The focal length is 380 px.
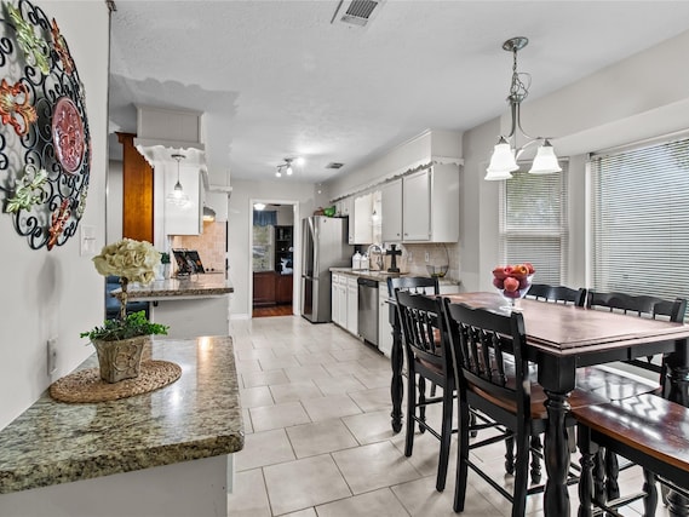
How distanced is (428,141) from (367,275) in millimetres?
1830

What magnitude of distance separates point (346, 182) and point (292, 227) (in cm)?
278

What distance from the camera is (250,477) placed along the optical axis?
2.12 metres

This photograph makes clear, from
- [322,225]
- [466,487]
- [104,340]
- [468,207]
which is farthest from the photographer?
[322,225]

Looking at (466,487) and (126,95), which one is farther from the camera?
(126,95)

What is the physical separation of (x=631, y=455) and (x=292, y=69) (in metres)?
2.81

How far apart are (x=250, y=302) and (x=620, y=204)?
555 cm

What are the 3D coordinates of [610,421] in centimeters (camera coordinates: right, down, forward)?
(102, 62, 143)

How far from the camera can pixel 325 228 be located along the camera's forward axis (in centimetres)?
638

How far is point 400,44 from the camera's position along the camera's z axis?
2.34 meters

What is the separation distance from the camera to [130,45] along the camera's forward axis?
2371mm

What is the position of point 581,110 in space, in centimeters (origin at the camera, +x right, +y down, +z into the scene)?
(175, -109, 277)

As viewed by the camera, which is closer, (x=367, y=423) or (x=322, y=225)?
(x=367, y=423)

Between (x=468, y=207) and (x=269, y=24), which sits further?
(x=468, y=207)

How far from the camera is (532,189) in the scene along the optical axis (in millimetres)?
3560

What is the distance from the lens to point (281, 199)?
7092mm

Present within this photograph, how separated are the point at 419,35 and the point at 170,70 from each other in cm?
174

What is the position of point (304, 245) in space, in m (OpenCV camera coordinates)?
(-0.71, -0.24, 6.78)

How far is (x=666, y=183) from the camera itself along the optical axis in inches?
108

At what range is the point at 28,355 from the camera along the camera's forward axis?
1030 mm

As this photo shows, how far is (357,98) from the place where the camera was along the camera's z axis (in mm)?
3180

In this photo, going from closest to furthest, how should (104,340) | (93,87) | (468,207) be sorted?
1. (104,340)
2. (93,87)
3. (468,207)

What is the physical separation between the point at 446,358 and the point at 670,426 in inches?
36.6
